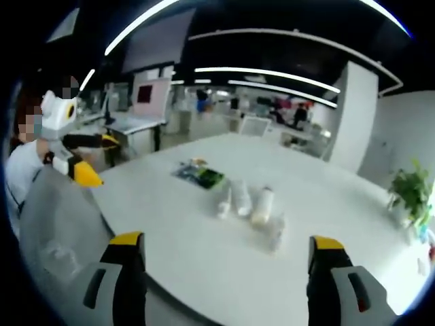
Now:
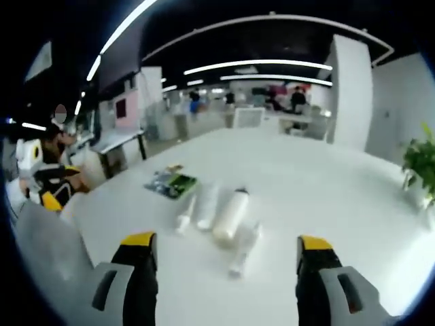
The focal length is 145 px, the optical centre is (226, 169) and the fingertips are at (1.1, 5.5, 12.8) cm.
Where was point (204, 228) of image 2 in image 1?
[242, 215]
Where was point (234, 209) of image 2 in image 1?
[268, 202]
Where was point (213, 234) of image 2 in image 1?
[251, 220]
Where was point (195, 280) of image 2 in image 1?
[241, 255]
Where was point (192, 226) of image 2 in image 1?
[232, 212]
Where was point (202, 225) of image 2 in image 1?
[242, 212]
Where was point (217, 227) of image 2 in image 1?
[257, 214]
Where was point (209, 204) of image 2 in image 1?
[244, 196]
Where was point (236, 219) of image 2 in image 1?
[268, 210]
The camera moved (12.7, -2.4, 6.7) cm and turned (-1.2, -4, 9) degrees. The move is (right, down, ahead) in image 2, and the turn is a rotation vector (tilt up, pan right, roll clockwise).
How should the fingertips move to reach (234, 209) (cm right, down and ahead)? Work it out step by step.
Same point in image 1: (268, 202)
Lens distortion: small
Corrected for the turn = (268, 202) rotated by (1.2, 4, -9) degrees = (284, 192)
Disparity in x = 284 − 234 = 50 px
Pixels from centre = 284 − 226 = 58 px
Depth = (focal length × move right − pixels from centre × move ahead) ÷ disparity = (145 × 12.7 − 58 × 6.7) ÷ 50 = (1841.5 − 388.6) ÷ 50 = 1452.9 ÷ 50 = 29.1 cm
Right of the camera ≈ 1.8 cm
Down from the camera ≈ 8.2 cm
Offset = (right, down, depth) − fingertips = (1.8, 8.2, 29.1) − (1.1, 5.5, 12.8) = (0.7, 2.7, 16.3) cm
Would the fingertips close on that exact spot? no
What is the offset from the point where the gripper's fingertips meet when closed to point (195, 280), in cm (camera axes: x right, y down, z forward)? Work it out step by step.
Same point in image 1: (241, 255)
Lens distortion: too large to triangulate
Depth ≈ 18.2 cm
Right of the camera ≈ -5.1 cm
Down from the camera ≈ 18.1 cm
Offset = (right, down, depth) − fingertips = (-5.1, 18.1, 18.2) − (1.1, 5.5, 12.8) = (-6.2, 12.6, 5.4) cm
Would the fingertips close on that exact spot? no
